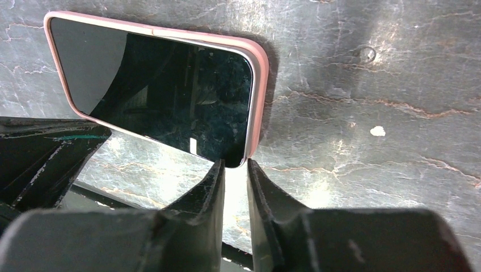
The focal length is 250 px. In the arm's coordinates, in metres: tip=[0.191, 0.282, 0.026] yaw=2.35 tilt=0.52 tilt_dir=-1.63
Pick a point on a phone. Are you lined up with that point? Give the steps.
Phone: pixel (167, 84)
Going straight down, the gripper lands at: (238, 161)
Error right in the image ≈ -0.046 m
Error up in the image ≈ 0.044 m
Image right, in the arm's axes = (cos(yaw), sin(yaw)) = (cos(2.35), sin(2.35)) = (-0.703, 0.711)
Image up, in the arm's axes = (-sin(yaw), cos(yaw)) = (-0.711, -0.703)
Move = error right * image right + error up * image up = -0.046 * (-0.703, 0.711) + 0.044 * (-0.711, -0.703) = (0.001, -0.064) m
Target = tip + move = (0.191, 0.282) + (0.001, -0.064) = (0.192, 0.218) m
Distance to move = sqrt(0.001^2 + (-0.064)^2) = 0.064 m
Lined up (within 0.02 m)? 0.064 >= 0.02, so no
